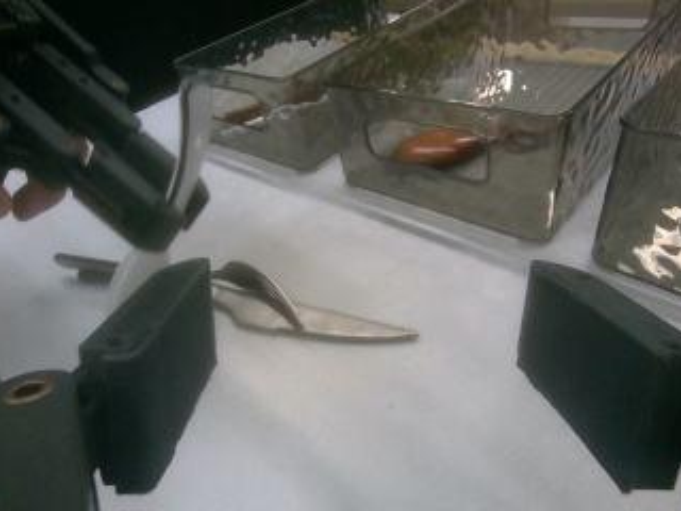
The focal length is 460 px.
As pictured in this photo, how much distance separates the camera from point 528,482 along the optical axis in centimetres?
16.8

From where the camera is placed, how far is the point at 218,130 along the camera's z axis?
41.5 cm

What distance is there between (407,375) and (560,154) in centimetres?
12.7

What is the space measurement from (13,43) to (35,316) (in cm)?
18.2

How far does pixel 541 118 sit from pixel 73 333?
279mm

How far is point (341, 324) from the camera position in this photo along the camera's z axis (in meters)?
0.235

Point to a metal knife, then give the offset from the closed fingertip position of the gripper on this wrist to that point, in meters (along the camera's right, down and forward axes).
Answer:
(326, 322), offset (-0.012, 0.028, 0.125)

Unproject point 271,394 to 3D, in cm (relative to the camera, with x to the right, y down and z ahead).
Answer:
(-3.2, 6.5, 21.4)

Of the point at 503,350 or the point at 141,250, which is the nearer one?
the point at 141,250

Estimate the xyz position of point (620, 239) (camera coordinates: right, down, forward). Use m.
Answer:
(0.131, -0.008, 0.220)

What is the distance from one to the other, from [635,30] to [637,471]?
43.5 cm

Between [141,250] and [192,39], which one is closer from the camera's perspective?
[141,250]

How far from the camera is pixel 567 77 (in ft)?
1.355

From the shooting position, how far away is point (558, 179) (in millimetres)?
231

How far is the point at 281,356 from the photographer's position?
0.230m

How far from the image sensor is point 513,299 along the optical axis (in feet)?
0.767

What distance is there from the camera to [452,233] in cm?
28.0

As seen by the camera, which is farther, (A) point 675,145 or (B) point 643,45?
(B) point 643,45
